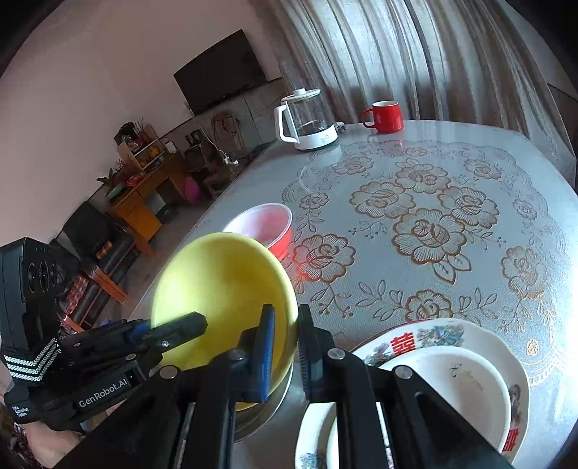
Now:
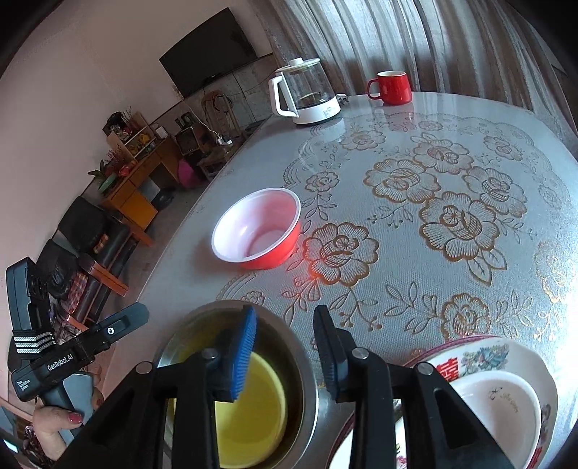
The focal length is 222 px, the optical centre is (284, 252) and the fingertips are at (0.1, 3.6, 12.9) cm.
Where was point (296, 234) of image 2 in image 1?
[287, 242]
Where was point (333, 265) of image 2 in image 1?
[317, 267]
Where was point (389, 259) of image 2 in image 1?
[363, 263]
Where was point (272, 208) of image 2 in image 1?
[268, 220]
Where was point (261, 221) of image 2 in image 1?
[258, 231]
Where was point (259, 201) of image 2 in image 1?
[258, 214]
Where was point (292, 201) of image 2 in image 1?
[285, 214]
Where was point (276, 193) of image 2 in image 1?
[273, 208]
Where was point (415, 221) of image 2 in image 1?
[389, 233]
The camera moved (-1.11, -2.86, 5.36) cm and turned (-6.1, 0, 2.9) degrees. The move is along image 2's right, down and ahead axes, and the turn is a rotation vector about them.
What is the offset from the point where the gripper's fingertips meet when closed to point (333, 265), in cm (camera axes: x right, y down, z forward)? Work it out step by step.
Same point in image 1: (317, 267)
Lens distortion: small
Corrected for the turn = (317, 267) rotated by (6.1, 0, -2.9) degrees = (317, 242)
Shift in y = 242 - 265 = -23 px
Pixels from centre = 242 - 252 = -10 px
Depth = (focal length · move down - pixels from centre · move ahead) / shift = (222 · (-2.86) - (-10) · 5.36) / (-23) = (-634.92 - (-53.6)) / (-23) = -581.32 / (-23) = 25.3 cm
Right of the camera ≈ 5.7 cm
Down from the camera ≈ 1.6 cm
Offset = (right, down, depth) - fingertips = (5.7, 1.6, 25.3) - (0.1, 3.6, 12.9) = (5.6, -2.0, 12.4) cm
Would the fingertips close on that exact spot? no
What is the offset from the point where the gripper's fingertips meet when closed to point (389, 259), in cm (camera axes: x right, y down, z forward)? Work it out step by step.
Same point in image 1: (363, 263)
Lens distortion: too large to triangulate
Estimated depth ≈ 22.0 cm
Right of the camera ≈ 11.3 cm
Down from the camera ≈ 0.9 cm
Offset = (right, down, depth) - fingertips = (11.3, 0.9, 22.0) - (0.1, 3.6, 12.9) = (11.2, -2.7, 9.1) cm
Would the fingertips close on that exact spot? no
